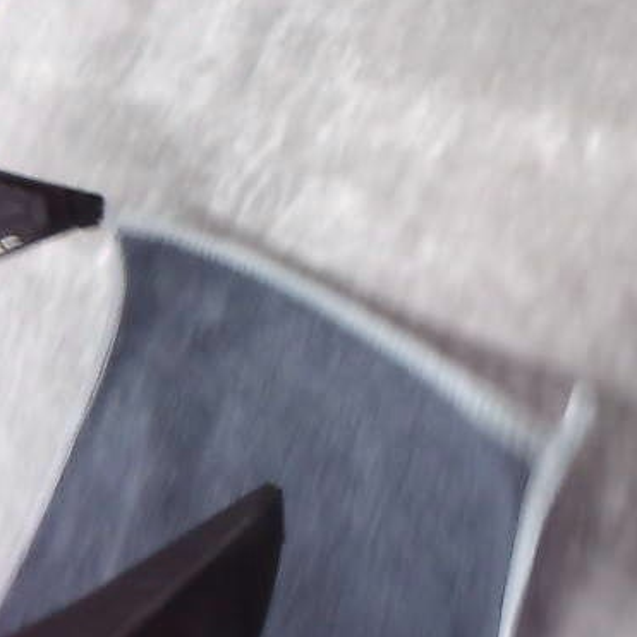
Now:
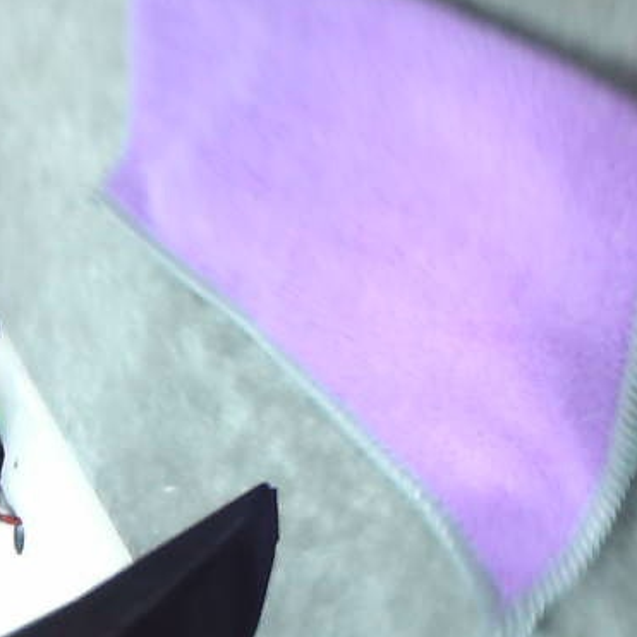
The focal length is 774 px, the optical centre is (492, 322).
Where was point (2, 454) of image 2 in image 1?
out of view
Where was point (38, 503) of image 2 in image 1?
out of view
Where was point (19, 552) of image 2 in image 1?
out of view
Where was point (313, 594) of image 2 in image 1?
out of view
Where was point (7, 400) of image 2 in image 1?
out of view
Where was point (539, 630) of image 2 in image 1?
out of view
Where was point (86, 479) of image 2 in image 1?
out of view
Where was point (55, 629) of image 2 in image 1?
on the gripper
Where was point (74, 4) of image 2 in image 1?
out of view
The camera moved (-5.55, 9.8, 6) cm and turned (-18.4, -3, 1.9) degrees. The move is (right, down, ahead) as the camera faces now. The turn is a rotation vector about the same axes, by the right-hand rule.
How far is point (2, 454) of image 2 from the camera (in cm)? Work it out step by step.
Same point in image 1: out of view, so can't triangulate
Depth by eye: about 41.9 cm
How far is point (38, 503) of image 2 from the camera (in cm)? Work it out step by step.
Same point in image 1: out of view, so can't triangulate
Depth by eye: about 38.3 cm
